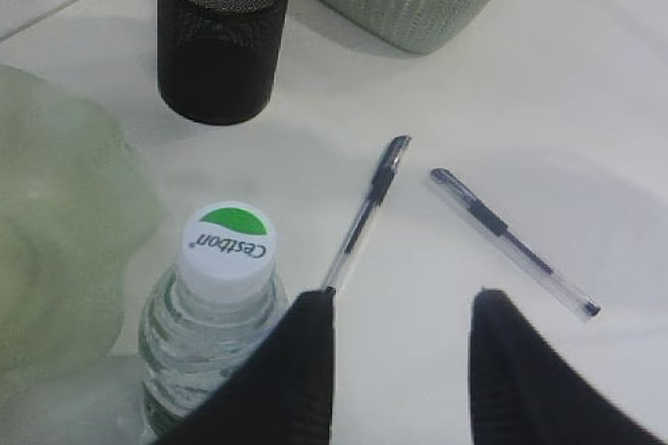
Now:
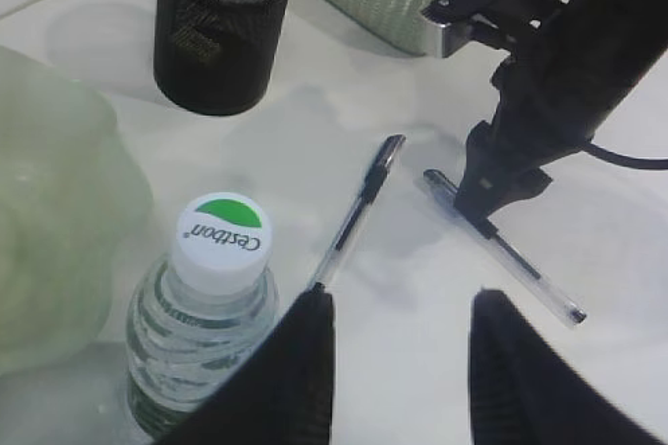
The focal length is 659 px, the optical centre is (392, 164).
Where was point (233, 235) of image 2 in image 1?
[238, 244]
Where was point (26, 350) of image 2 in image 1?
[41, 365]
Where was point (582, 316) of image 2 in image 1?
[596, 309]
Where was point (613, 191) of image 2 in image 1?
[622, 183]
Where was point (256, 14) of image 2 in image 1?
[256, 21]
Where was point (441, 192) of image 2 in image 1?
[449, 191]
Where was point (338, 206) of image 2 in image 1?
[346, 209]
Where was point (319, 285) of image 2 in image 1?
[329, 289]
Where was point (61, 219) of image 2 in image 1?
[71, 234]
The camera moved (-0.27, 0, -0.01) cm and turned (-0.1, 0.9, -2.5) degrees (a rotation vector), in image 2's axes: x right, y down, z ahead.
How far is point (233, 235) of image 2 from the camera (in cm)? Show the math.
Same point in image 1: (238, 244)
Lens distortion: small
Corrected for the turn = (238, 244) rotated by (0.1, -0.9, 2.5) degrees = (224, 236)
Shift in x = 224 − 233 = -9 px, too small to triangulate
Estimated depth ≈ 21.6 cm
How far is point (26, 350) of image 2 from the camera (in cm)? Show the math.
Same point in image 1: (41, 365)
Lens distortion: small
Corrected for the turn = (41, 365) rotated by (0.1, -0.9, 2.5) degrees = (19, 350)
Shift in x = 19 − 26 = -7 px, too small to triangulate
Estimated depth ≈ 31.8 cm
